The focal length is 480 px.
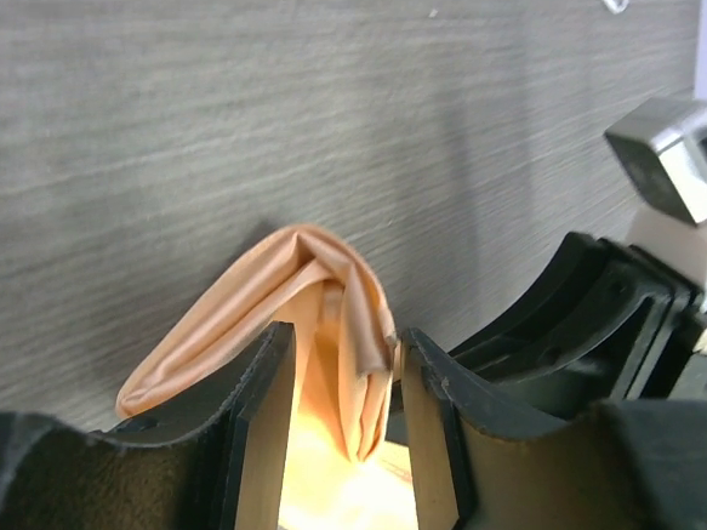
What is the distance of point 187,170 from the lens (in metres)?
0.158

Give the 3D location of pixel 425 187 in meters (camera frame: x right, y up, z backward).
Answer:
(0.035, 0.038, -0.237)

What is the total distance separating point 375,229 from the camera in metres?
0.218

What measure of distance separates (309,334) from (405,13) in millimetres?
148

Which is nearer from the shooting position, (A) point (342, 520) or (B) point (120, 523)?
(B) point (120, 523)

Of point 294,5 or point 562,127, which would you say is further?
point 562,127

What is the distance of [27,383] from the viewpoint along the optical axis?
0.444 ft

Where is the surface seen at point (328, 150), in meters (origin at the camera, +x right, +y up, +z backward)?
(-0.010, 0.046, -0.195)

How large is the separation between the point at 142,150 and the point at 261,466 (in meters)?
0.104

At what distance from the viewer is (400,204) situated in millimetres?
227

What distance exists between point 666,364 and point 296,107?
0.543 feet

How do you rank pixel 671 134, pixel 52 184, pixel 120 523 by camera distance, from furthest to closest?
1. pixel 671 134
2. pixel 52 184
3. pixel 120 523

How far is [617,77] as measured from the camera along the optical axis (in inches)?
14.43

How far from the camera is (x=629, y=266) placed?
0.177 meters

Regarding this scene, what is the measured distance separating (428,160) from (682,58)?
1.261 feet

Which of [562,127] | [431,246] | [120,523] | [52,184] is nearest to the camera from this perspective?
[120,523]

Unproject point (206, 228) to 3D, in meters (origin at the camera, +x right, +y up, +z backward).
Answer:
(-0.051, 0.013, -0.165)

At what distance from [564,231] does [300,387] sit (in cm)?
25.0

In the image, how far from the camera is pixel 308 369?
6.97 inches

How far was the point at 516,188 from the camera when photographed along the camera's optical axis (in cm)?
29.2

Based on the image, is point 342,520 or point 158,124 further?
point 342,520

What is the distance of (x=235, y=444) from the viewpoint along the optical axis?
0.073 m

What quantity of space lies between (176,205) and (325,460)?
0.377 feet
